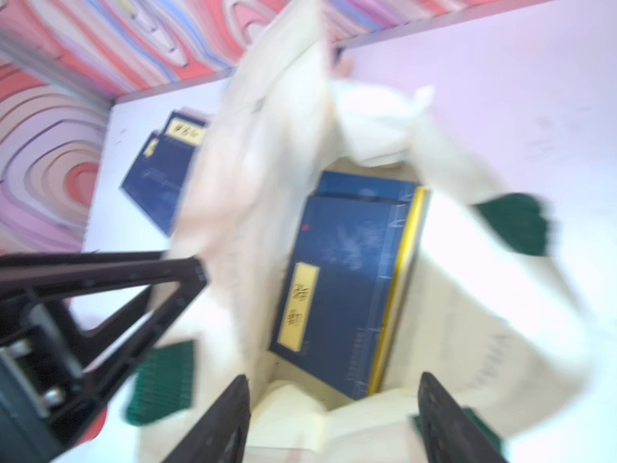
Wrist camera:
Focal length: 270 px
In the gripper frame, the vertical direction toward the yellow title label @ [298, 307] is down.
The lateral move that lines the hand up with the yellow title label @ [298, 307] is 0.047 m to the left.
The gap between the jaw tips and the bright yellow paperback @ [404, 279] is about 0.201 m.
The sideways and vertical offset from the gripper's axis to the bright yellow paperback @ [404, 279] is 0.069 m to the right and 0.076 m down.
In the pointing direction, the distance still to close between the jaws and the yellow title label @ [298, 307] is 0.178 m.
